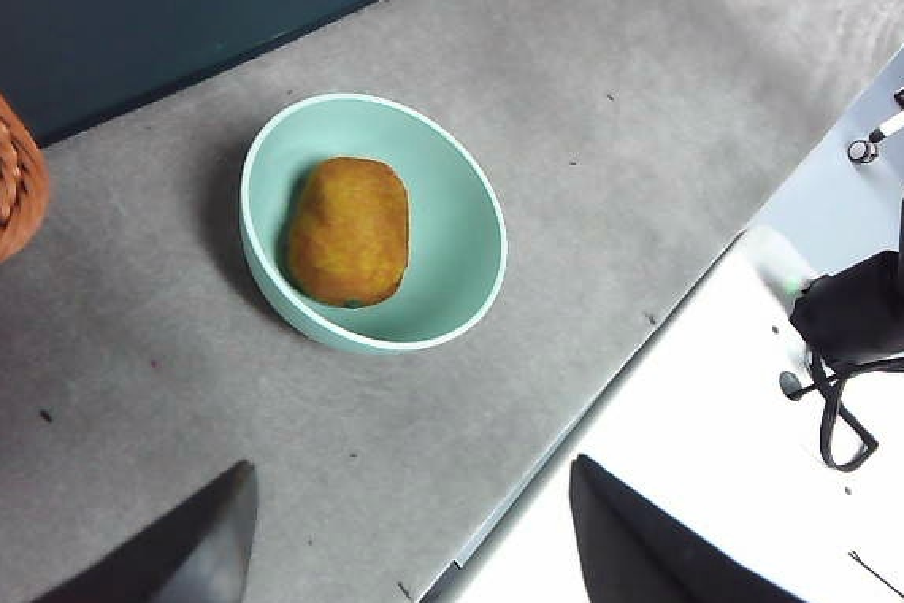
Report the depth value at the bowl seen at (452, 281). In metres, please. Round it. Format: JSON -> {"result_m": 0.34}
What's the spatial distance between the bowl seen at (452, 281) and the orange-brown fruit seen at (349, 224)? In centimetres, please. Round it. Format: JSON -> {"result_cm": 6}
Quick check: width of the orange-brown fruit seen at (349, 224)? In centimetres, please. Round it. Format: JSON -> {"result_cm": 5}
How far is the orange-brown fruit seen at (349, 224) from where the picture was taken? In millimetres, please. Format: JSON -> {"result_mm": 305}
